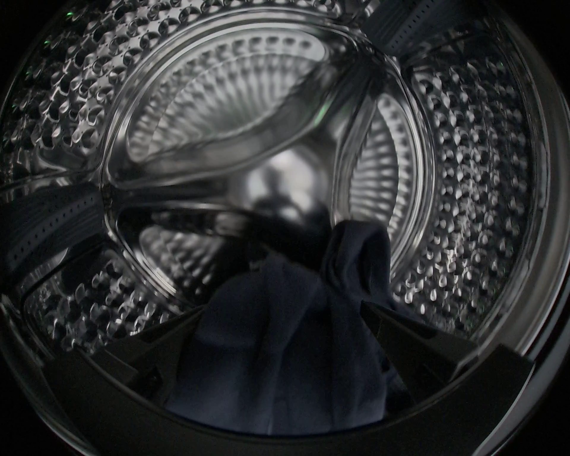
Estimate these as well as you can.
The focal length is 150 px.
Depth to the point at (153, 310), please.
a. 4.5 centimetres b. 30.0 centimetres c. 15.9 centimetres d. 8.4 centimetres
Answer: c
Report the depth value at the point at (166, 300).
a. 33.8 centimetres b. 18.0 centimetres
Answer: b
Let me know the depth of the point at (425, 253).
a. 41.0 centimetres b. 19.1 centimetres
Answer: b
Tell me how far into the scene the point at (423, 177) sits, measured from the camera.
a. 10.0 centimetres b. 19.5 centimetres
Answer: b
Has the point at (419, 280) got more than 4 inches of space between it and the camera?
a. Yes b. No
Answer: a
